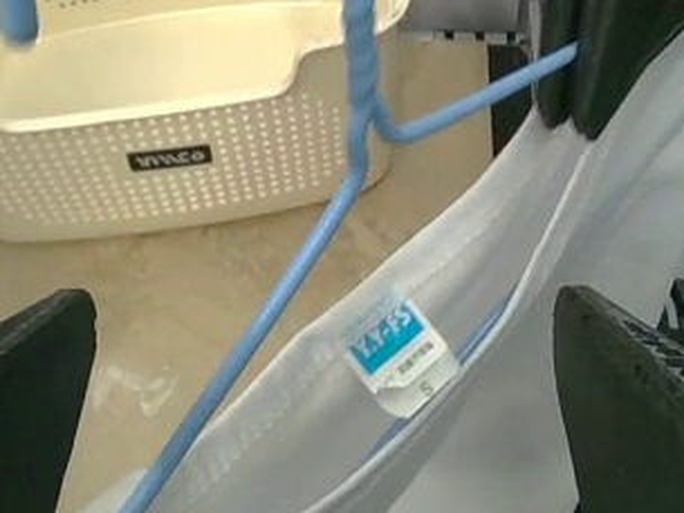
Euclidean the surface at 261,66–the surface at 460,283:
58 centimeters
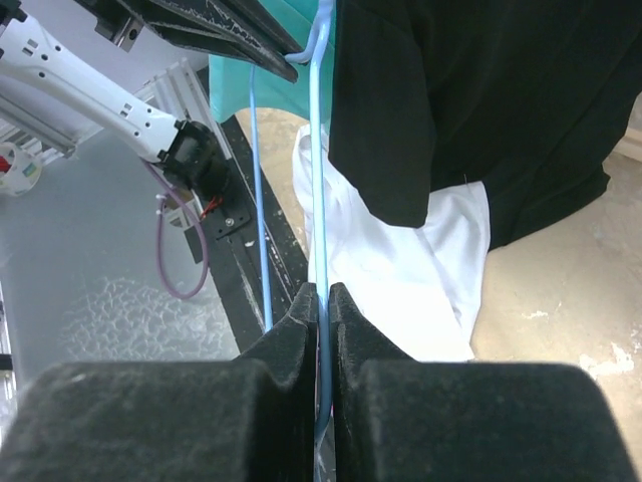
Euclidean the surface at 119,96–the surface at 305,161:
26 centimeters
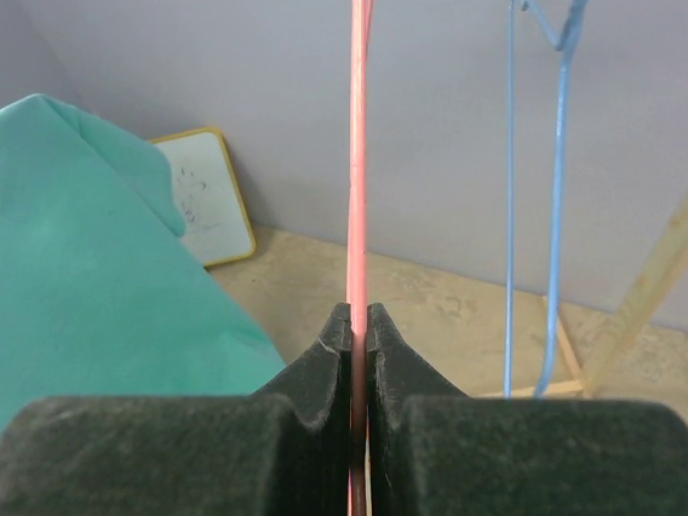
Euclidean the surface at 322,11–the surface at 223,336:
37 centimeters
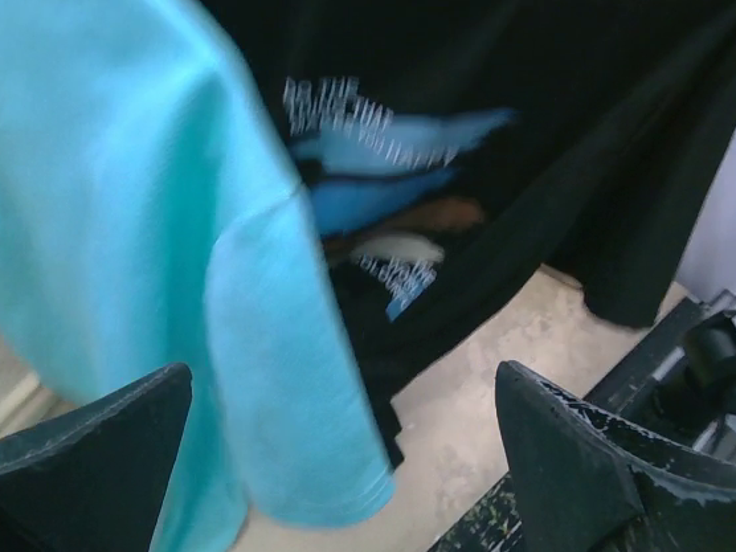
Euclidean the surface at 189,520–the surface at 409,393:
25 centimeters
